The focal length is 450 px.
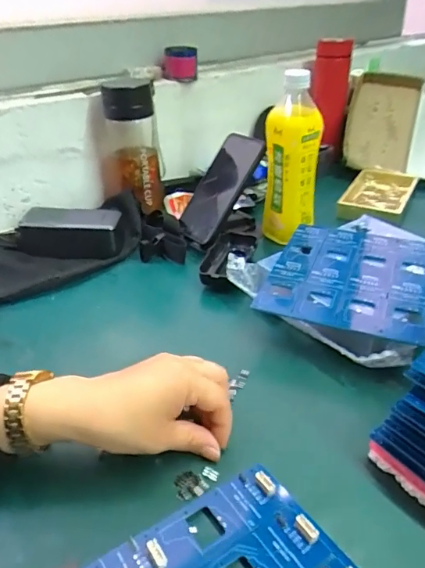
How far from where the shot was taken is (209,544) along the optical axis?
0.944ft

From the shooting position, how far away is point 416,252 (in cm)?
51.5

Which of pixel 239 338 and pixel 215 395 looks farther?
pixel 239 338

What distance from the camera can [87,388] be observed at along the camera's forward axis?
327 millimetres

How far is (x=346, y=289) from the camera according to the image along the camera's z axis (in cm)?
45.8

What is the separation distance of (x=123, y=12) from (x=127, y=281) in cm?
38.1

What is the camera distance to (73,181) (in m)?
0.69

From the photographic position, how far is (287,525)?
0.985 feet

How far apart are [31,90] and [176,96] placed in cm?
21.7

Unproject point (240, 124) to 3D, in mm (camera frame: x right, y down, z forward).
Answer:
(50, -286, 811)

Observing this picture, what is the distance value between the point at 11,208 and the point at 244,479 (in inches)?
20.35

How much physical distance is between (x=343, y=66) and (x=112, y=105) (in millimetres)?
408

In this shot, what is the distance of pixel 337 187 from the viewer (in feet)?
2.77

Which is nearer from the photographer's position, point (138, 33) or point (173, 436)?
point (173, 436)

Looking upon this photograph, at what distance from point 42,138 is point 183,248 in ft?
0.85

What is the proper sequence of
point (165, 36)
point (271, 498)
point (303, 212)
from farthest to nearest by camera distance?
1. point (165, 36)
2. point (303, 212)
3. point (271, 498)

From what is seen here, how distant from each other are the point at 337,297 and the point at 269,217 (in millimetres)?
213

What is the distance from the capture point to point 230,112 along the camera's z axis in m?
0.78

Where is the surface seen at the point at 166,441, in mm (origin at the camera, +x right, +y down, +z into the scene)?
(-33, 113, 323)

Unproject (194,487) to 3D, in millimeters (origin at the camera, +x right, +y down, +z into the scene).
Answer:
(-13, 148, 328)

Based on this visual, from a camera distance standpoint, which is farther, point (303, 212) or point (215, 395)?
point (303, 212)

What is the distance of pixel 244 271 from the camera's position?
52.0 centimetres

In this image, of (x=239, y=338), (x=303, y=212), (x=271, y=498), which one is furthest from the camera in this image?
(x=303, y=212)
